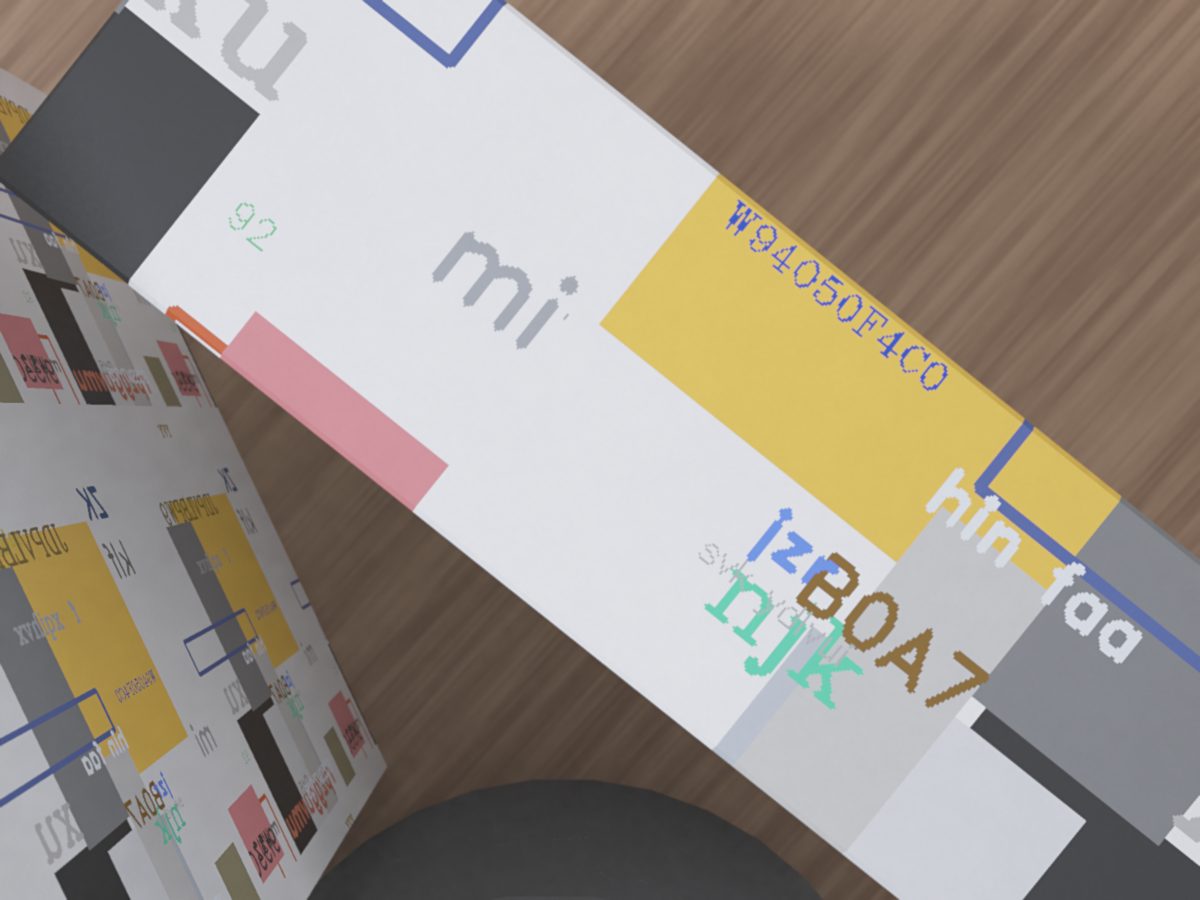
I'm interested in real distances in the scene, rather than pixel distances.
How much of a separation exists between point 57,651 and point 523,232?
0.087m

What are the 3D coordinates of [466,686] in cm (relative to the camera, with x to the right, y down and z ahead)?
(-3.2, 5.7, 35.7)

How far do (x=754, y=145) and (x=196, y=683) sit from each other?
0.184 metres

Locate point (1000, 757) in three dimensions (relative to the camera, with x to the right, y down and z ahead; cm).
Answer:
(5.2, 4.0, 19.5)

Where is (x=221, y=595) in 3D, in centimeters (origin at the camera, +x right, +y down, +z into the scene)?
(-7.4, 2.8, 29.1)

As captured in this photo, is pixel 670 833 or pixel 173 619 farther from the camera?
pixel 670 833

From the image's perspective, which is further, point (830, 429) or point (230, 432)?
point (230, 432)

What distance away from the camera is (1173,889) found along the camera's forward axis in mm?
196

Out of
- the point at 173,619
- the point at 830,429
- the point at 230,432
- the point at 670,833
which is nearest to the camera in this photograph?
the point at 830,429

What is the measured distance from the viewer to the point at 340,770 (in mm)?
316

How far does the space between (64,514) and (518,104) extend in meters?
0.098

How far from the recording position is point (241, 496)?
33.9cm

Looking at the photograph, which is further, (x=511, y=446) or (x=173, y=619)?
(x=173, y=619)

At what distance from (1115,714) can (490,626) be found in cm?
18.7

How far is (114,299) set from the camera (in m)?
0.312

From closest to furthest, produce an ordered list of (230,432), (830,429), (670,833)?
1. (830,429)
2. (670,833)
3. (230,432)

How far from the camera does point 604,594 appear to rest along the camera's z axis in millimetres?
195

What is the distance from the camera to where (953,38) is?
1.161 ft

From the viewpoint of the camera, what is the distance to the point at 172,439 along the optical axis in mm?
306

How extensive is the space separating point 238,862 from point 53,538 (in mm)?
59

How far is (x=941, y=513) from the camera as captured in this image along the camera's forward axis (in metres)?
0.195

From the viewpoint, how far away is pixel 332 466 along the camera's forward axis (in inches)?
14.02

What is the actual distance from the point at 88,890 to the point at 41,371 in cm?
10.0
